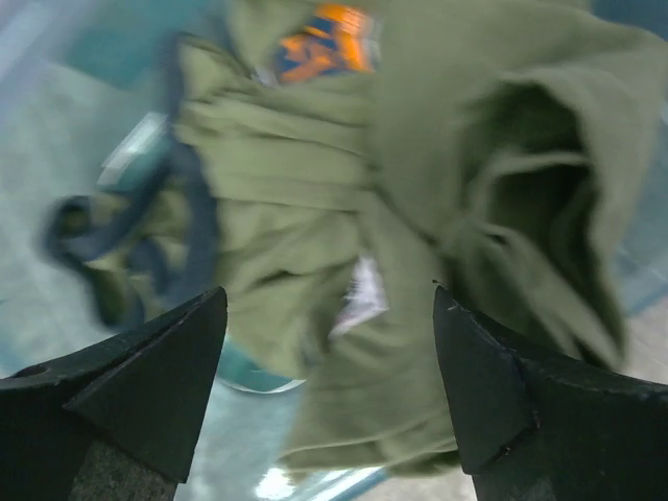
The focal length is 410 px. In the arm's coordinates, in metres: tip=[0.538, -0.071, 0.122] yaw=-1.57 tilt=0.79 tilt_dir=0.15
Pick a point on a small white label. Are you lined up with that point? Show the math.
Small white label: at (365, 297)
Going straight down, the gripper lands at: (351, 272)
Gap right in the image ≈ 0.009 m
Gap up in the image ≈ -0.008 m
Image right, in the arm's axes = (cos(yaw), sin(yaw)) = (cos(-1.57), sin(-1.57)) = (0.001, -1.000)
Image up, in the arm's axes = (-sin(yaw), cos(yaw)) = (1.000, 0.001)
Move = gap right × image right + gap up × image up = 0.009 × (0.001, -1.000) + (-0.008) × (1.000, 0.001) = (-0.008, -0.009) m
Goal = tip + move = (0.538, -0.071) + (-0.008, -0.009) = (0.530, -0.080) m
Length of the move = √((-0.008)² + (-0.009)²) = 0.012 m
Lined up (within 0.02 m)? 0.012 < 0.02, so yes
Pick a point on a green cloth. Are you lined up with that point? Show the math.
Green cloth: at (478, 166)
Going straight down, the gripper lands at: (351, 272)
Gap right in the image ≈ 0.049 m
Gap up in the image ≈ 0.045 m
Image right, in the arm's axes = (cos(yaw), sin(yaw)) = (cos(-1.57), sin(-1.57)) = (0.001, -1.000)
Image up, in the arm's axes = (-sin(yaw), cos(yaw)) = (1.000, 0.001)
Move = gap right × image right + gap up × image up = 0.049 × (0.001, -1.000) + 0.045 × (1.000, 0.001) = (0.045, -0.049) m
Goal = tip + move = (0.538, -0.071) + (0.045, -0.049) = (0.583, -0.120) m
Length of the move = √(0.045² + (-0.049)²) = 0.067 m
Lined up (within 0.02 m)? 0.067 ≥ 0.02, so no
